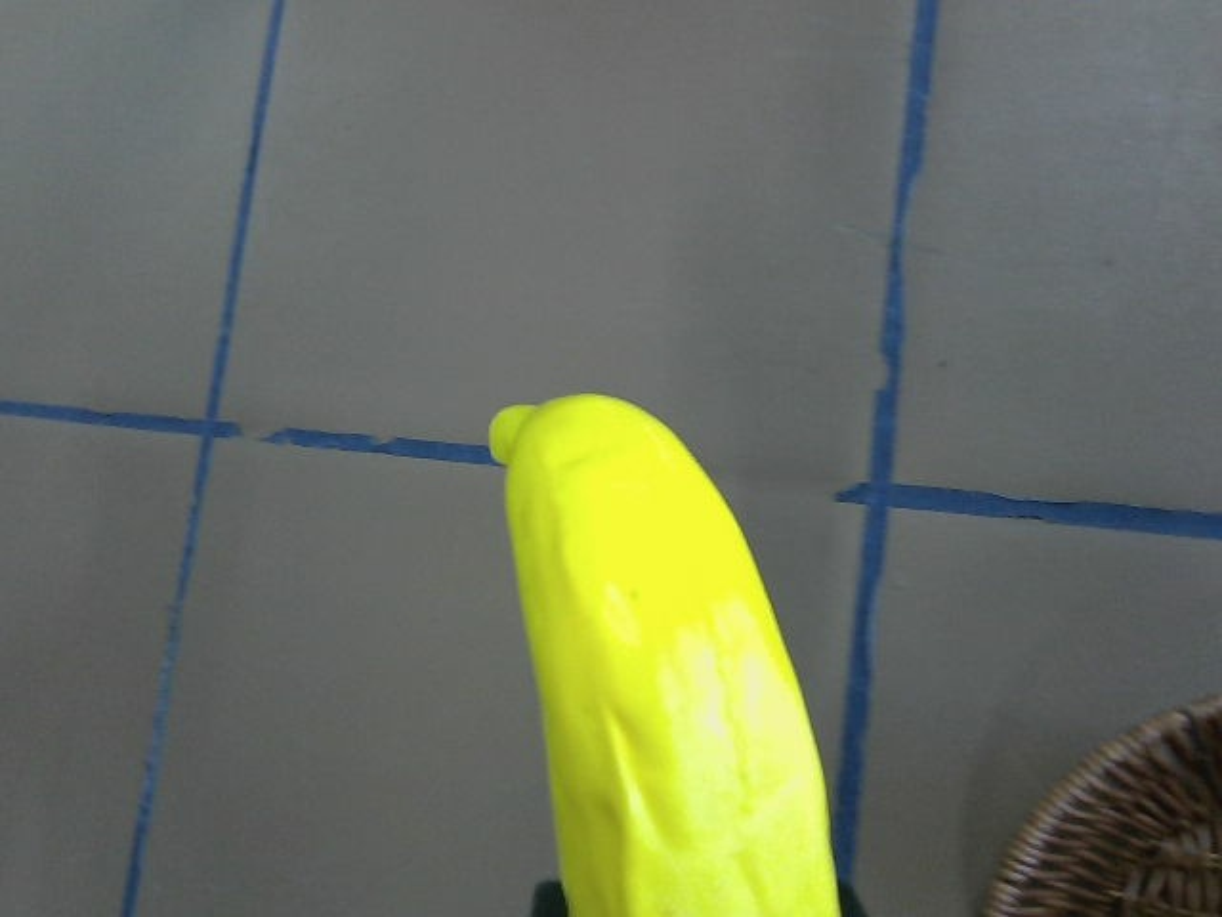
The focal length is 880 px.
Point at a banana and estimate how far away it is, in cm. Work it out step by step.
Pixel: (690, 803)
Edges: (537, 683), (782, 643)
Size in the image = sqrt((782 - 537)^2 + (683 - 643)^2) = 248 px
Actual size: about 3.7 cm
Distance = focal length * actual size / size in the image = 880 * 3.7 / 248 = 13.1 cm
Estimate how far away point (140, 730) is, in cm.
52.9
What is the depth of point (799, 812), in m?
0.13
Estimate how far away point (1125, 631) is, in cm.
33.6
